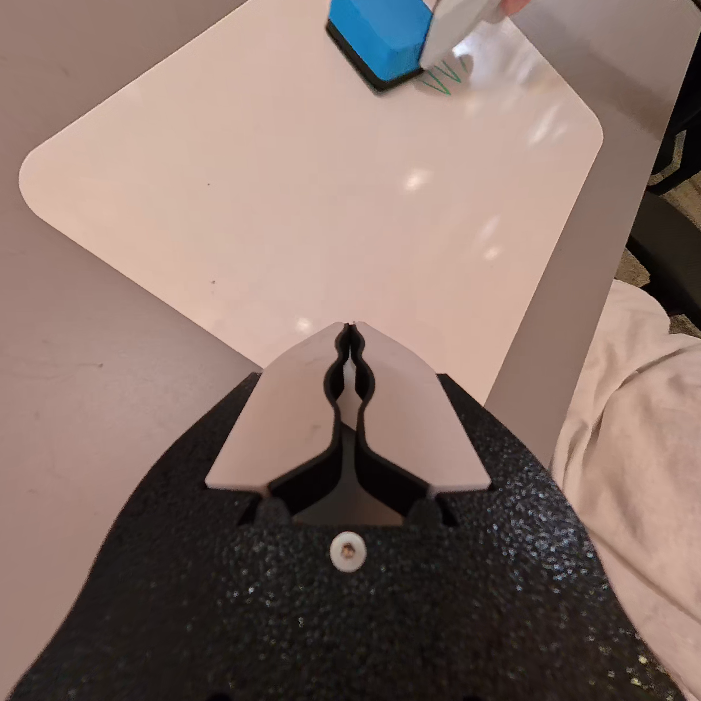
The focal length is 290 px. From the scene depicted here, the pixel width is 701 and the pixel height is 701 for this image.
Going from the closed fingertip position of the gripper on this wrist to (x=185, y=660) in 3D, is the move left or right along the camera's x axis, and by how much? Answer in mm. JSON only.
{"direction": "left", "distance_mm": 21}

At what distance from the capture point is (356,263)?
155 mm

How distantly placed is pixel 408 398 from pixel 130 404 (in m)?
0.11

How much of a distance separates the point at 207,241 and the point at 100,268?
4.2cm

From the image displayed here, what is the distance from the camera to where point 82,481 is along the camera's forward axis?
107mm

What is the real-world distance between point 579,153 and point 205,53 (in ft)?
0.87

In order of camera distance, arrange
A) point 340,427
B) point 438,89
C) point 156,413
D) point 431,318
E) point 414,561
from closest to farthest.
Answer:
1. point 414,561
2. point 340,427
3. point 156,413
4. point 431,318
5. point 438,89

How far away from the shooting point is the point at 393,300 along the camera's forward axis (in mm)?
159

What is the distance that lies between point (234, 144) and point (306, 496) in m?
0.16

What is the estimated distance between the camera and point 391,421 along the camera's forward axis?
7.8 cm

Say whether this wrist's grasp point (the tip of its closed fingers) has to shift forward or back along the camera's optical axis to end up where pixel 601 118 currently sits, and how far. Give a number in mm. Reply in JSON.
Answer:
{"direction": "forward", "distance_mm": 106}

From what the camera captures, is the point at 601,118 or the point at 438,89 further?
the point at 601,118

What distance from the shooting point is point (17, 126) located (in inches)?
4.61

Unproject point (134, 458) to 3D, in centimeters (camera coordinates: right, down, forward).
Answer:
(-8.3, 4.2, 11.3)

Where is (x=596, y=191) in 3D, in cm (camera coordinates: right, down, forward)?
(19.4, -12.5, 23.1)

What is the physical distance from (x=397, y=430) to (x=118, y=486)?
0.11 metres

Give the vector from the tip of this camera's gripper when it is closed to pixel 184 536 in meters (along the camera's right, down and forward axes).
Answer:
(-0.030, 0.045, -0.089)

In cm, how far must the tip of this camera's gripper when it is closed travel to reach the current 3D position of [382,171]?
9.8

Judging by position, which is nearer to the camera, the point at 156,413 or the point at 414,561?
the point at 414,561

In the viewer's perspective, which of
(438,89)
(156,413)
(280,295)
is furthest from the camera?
(438,89)

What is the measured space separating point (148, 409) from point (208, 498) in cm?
7.6

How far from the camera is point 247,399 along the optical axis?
0.08m

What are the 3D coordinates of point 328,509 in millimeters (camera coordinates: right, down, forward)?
(-10, 72, 133)

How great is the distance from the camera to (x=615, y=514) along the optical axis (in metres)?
0.22

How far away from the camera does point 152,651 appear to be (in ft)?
0.13

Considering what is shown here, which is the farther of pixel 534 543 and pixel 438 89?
pixel 438 89

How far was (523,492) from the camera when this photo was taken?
0.203ft
